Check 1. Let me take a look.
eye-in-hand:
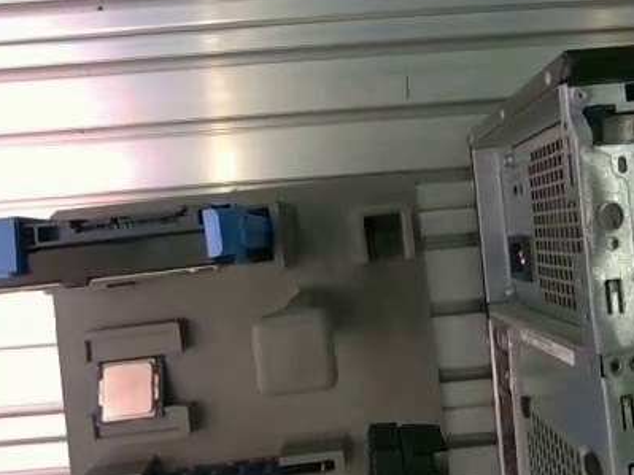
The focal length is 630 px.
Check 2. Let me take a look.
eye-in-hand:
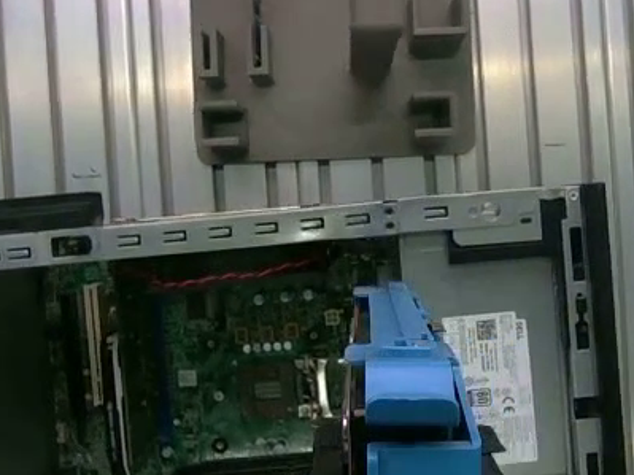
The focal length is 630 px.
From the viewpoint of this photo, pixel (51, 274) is four hundred seventy-three millimetres away.
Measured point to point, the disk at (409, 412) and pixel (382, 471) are twelve millimetres apart.
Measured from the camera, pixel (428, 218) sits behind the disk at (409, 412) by one hundred eighty millimetres.
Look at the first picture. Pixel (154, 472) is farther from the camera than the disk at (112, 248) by one hundred forty-one millimetres.
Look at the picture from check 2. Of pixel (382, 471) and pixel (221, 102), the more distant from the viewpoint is pixel (221, 102).
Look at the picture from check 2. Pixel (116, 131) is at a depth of four hundred eighty-four millimetres.
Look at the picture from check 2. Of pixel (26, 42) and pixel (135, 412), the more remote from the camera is pixel (26, 42).
